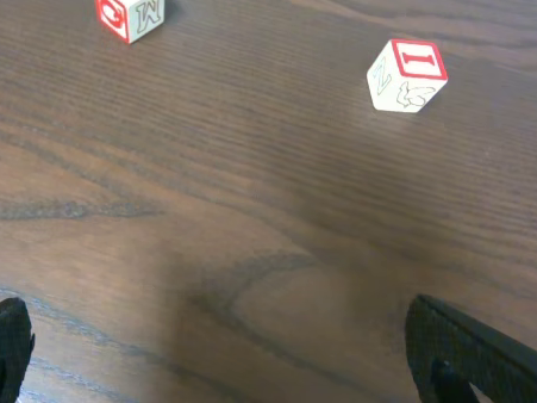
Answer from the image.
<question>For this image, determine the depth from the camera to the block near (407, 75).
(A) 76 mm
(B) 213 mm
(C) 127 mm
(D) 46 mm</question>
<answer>B</answer>
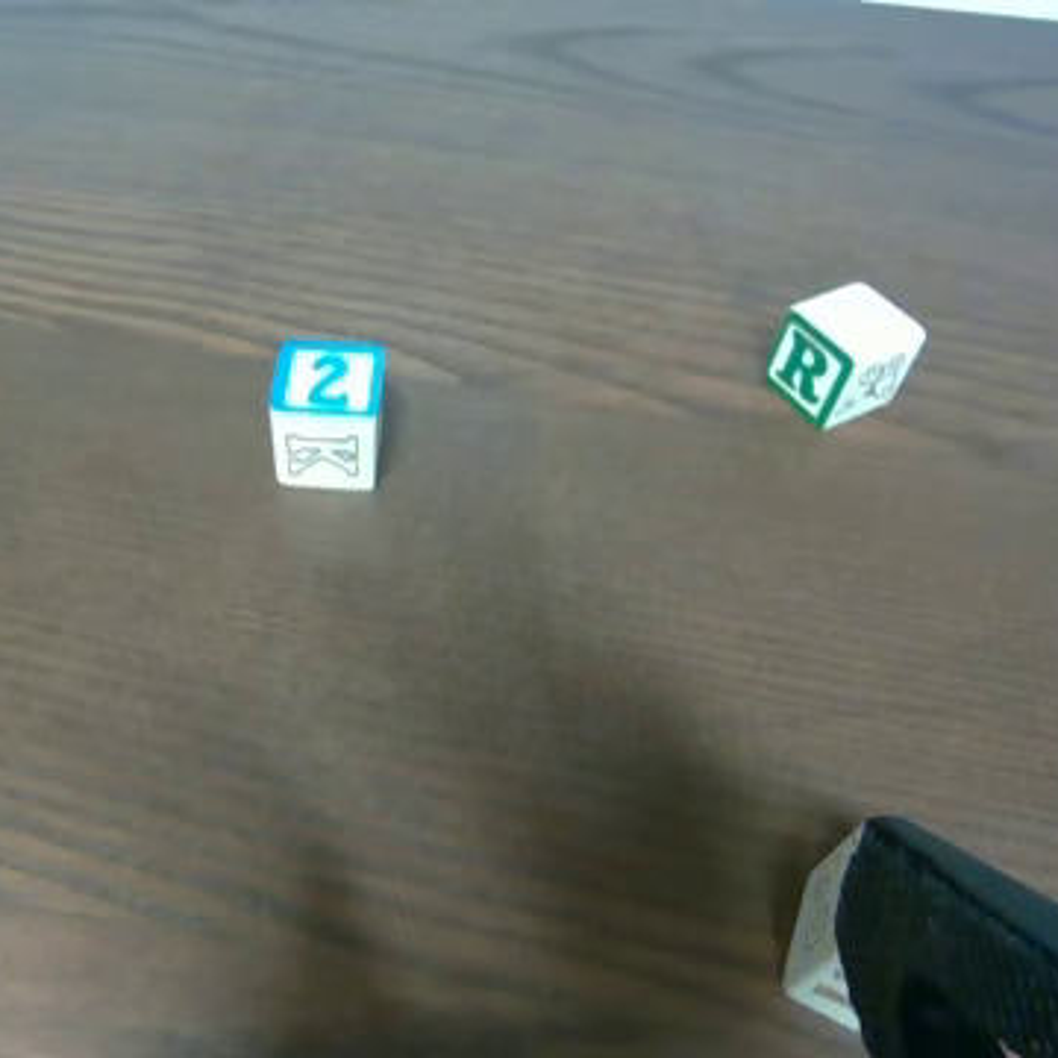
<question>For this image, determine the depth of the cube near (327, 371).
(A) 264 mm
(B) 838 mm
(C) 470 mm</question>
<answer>A</answer>
